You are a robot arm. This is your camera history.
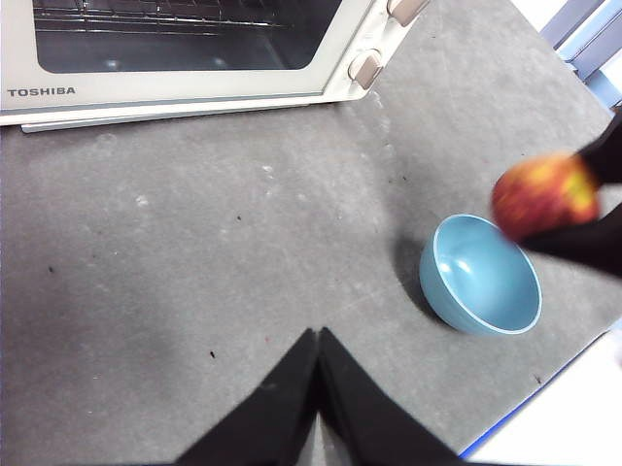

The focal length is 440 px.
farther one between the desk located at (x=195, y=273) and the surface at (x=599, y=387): the surface at (x=599, y=387)
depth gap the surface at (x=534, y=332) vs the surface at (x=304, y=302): 103 millimeters
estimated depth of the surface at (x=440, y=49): 729 millimeters
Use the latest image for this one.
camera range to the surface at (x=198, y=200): 385 millimeters
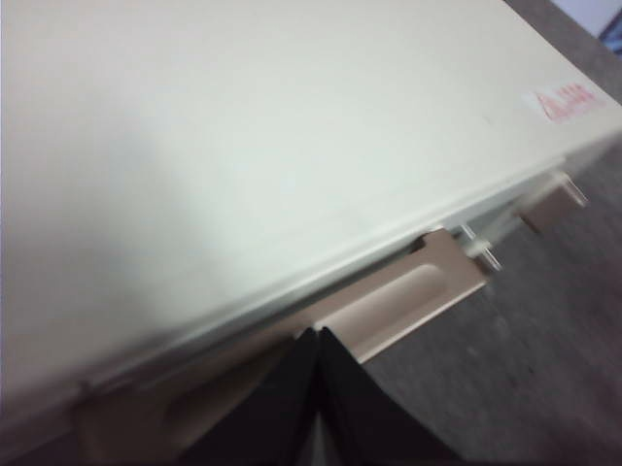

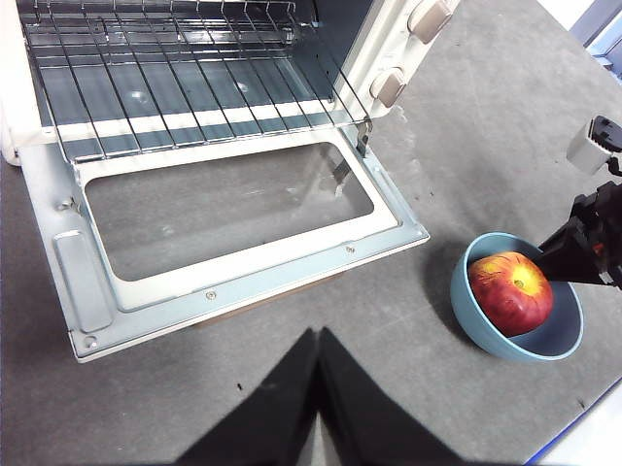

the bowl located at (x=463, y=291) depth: 385 millimeters
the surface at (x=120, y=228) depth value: 352 millimeters
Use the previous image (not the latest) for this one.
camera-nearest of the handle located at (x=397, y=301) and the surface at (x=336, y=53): the handle located at (x=397, y=301)
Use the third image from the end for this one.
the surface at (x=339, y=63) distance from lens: 437 millimeters
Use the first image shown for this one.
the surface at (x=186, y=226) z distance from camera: 367 millimeters
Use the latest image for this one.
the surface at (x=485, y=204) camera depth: 534 millimeters
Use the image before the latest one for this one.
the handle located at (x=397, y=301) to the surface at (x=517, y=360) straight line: 293 millimeters
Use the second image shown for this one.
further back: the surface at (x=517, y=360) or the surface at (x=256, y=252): the surface at (x=517, y=360)
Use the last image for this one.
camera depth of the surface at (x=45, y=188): 303 millimeters
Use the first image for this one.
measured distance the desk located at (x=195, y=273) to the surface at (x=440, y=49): 587 millimeters
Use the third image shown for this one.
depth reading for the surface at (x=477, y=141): 600 millimeters
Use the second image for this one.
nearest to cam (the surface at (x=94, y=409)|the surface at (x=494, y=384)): the surface at (x=94, y=409)
